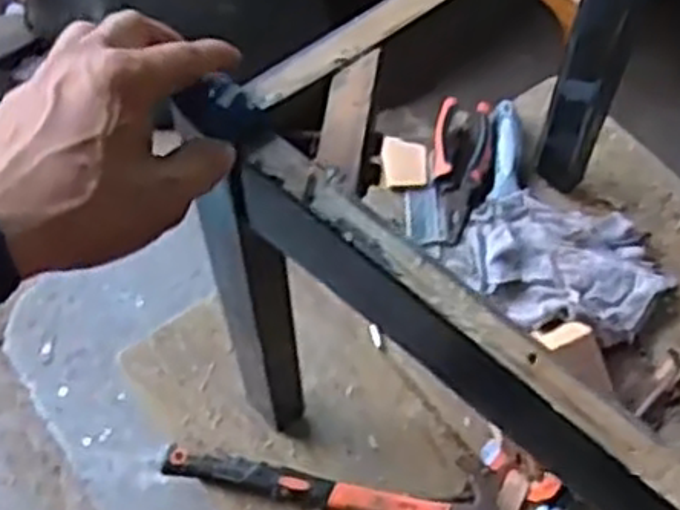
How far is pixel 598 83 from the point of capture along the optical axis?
2.733 feet

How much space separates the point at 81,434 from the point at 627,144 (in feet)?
2.770

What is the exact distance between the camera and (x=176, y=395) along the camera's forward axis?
34.91 inches

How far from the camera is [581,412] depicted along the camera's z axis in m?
0.436

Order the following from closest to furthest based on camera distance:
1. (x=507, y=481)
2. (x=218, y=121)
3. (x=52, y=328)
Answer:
1. (x=218, y=121)
2. (x=507, y=481)
3. (x=52, y=328)

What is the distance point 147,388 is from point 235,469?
0.118 meters

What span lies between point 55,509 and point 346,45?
3.717 ft

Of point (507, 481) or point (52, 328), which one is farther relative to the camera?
point (52, 328)

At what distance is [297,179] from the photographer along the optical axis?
0.490m

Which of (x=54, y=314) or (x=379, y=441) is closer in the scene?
(x=379, y=441)

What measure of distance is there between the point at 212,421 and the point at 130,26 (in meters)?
0.480

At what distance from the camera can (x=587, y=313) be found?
89.9 cm

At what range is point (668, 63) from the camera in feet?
5.515

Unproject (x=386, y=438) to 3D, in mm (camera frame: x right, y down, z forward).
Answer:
(43, 157, 868)

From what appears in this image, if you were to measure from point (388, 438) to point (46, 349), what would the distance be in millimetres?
774

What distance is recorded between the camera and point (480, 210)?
3.144 ft

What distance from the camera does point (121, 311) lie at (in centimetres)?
152.7

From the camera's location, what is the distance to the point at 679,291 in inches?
36.88

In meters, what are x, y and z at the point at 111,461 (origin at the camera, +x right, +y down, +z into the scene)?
(-0.299, 0.272, 1.392)

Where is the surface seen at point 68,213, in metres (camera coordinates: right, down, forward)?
(-0.101, -0.017, 0.385)

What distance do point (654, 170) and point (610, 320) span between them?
20.3 cm

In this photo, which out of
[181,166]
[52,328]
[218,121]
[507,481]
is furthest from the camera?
[52,328]
